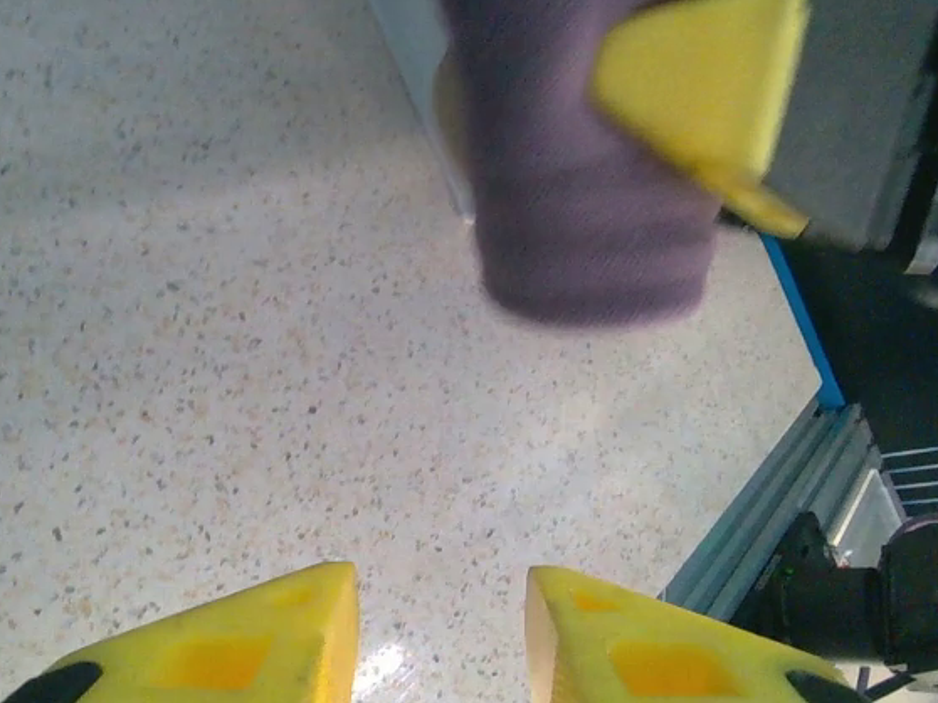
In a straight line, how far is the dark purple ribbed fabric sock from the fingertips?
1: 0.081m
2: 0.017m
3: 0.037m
1
